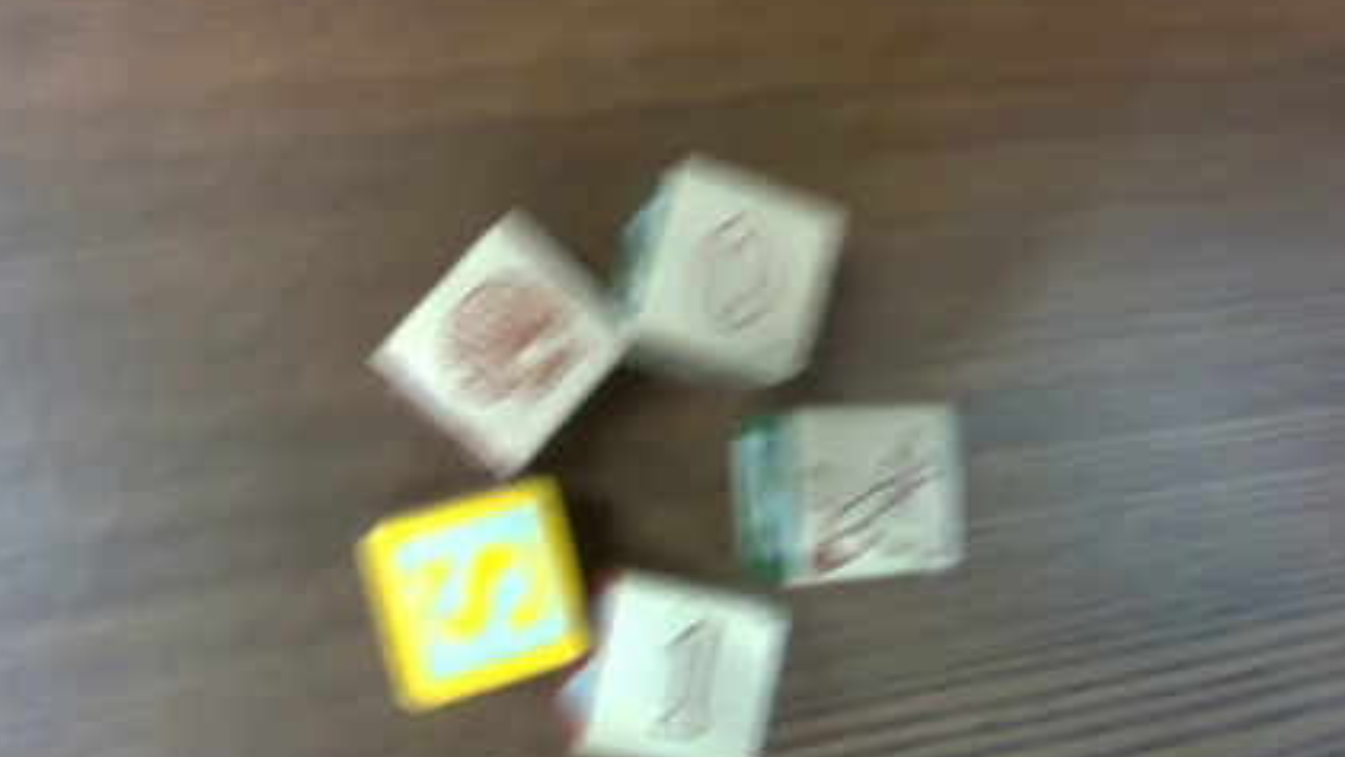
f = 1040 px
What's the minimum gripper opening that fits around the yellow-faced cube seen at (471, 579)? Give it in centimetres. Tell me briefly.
The real-world width of the yellow-faced cube seen at (471, 579) is close to 3.2 cm.
